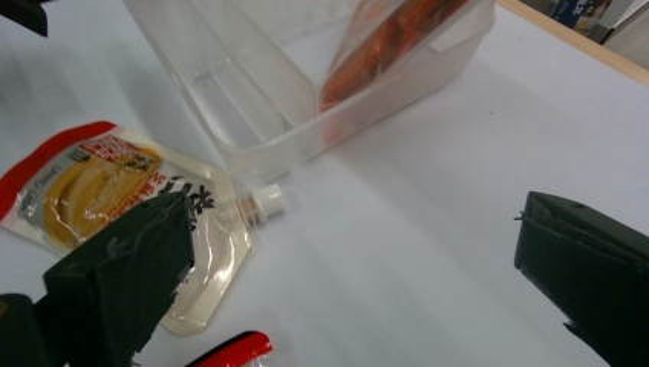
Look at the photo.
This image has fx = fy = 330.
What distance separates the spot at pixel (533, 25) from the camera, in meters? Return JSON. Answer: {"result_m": 0.323}
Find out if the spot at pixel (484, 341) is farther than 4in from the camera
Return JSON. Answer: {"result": true}
